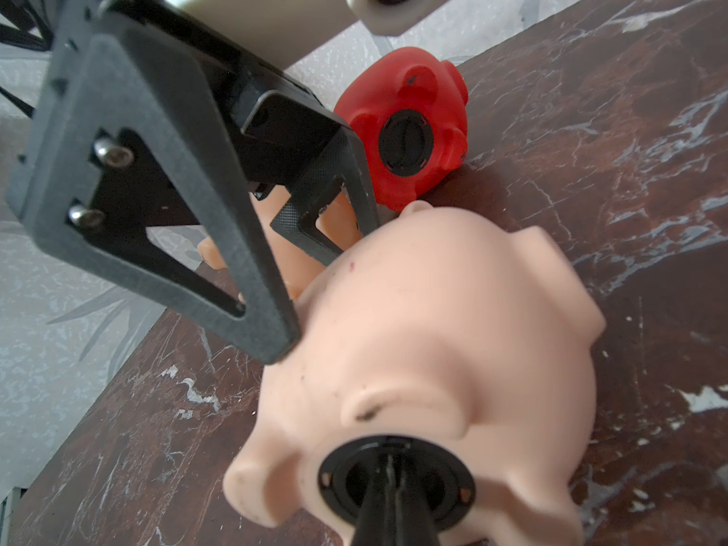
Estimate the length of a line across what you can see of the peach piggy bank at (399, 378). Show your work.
Physical span ≈ 9.2 cm
Endpoints: (270, 365), (594, 398)
Span in pixels = √((594 - 270)² + (398 - 365)²) = 326 px
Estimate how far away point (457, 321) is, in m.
0.077
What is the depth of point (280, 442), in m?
0.086
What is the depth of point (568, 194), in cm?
20.1
